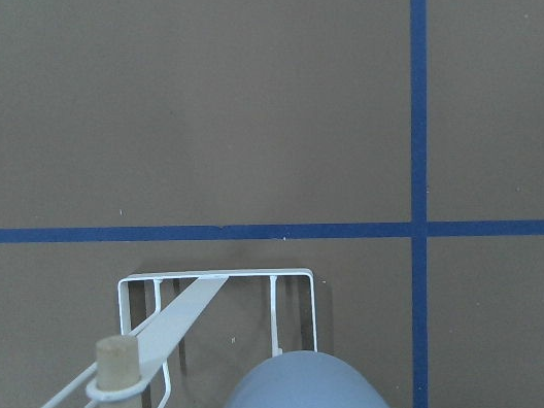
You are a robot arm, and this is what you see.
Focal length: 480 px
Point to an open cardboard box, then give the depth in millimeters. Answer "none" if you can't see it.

none

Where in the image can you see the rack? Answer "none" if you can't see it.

(x=218, y=280)

